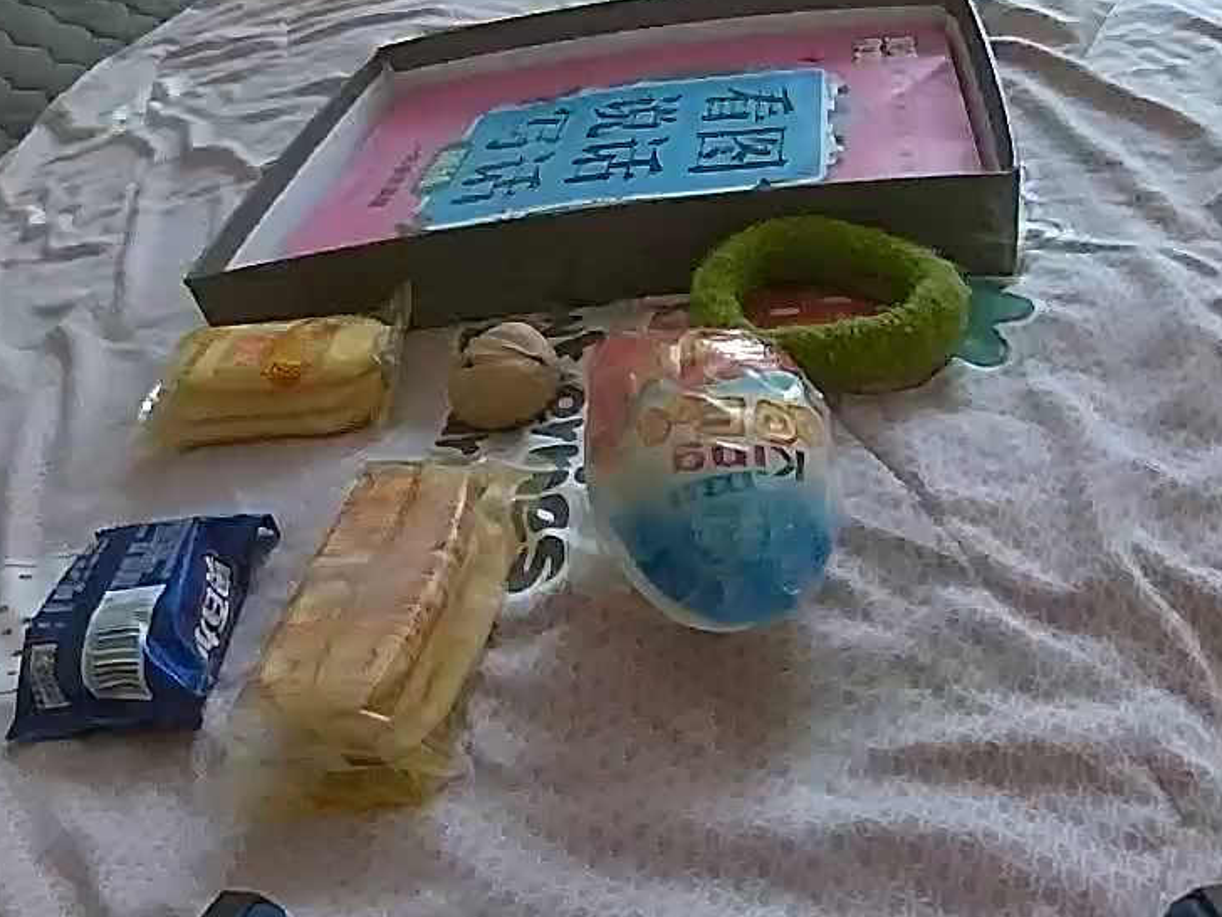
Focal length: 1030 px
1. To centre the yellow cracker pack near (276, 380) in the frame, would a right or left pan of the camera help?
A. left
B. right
A.
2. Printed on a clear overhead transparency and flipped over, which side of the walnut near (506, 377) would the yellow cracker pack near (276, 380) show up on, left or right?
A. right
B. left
A.
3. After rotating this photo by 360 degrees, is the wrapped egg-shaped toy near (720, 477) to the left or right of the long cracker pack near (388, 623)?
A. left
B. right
B.
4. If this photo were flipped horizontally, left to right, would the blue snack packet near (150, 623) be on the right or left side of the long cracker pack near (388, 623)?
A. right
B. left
A.
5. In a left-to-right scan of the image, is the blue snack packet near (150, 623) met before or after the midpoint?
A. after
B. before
B.
